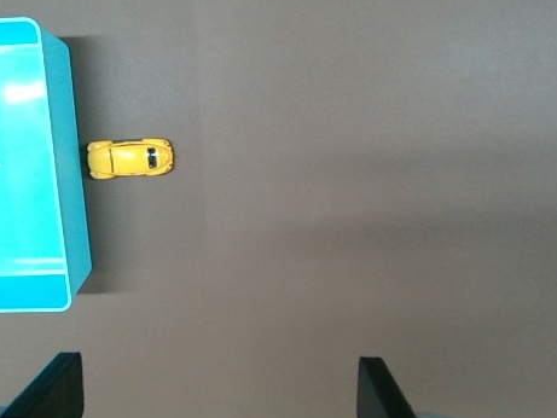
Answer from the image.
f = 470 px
depth to the bin at (x=64, y=155)	21 inches
range to the car at (x=131, y=157)	22 inches
the point at (x=109, y=406) camera distance	26 inches
depth to the point at (x=415, y=25)	23 inches
the point at (x=166, y=290) distance from lens	25 inches
